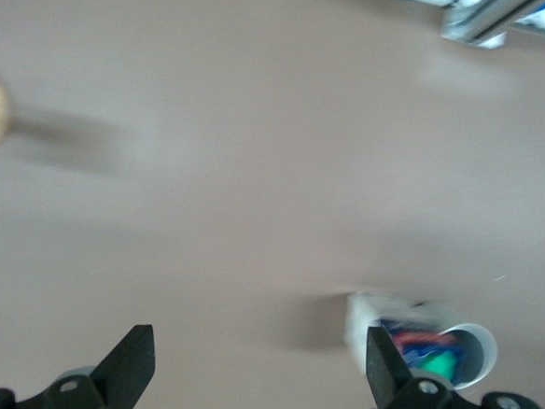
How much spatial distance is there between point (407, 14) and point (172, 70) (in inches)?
13.60

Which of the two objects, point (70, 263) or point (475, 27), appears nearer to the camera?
point (475, 27)

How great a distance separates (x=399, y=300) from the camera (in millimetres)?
538

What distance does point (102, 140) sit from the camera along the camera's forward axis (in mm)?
519

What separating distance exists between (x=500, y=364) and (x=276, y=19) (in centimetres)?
62.2

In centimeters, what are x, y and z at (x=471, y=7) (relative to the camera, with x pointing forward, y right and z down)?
(47.2, 26.4, -26.0)

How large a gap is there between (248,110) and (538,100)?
0.428 metres

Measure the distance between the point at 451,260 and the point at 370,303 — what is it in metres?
0.142

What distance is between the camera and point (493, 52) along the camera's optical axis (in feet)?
1.705

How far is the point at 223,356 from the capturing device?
539 mm

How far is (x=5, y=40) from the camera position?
50.9 centimetres

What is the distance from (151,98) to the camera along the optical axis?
0.517 metres

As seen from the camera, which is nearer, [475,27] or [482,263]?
[475,27]

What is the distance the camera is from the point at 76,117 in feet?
1.694

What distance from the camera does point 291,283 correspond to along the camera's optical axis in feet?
1.755

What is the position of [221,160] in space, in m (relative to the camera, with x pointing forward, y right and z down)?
(0.523, -0.073, -0.063)

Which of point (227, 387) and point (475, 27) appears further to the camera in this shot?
point (227, 387)

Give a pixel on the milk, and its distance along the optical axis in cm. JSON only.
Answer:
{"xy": [406, 338], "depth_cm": 43.4}
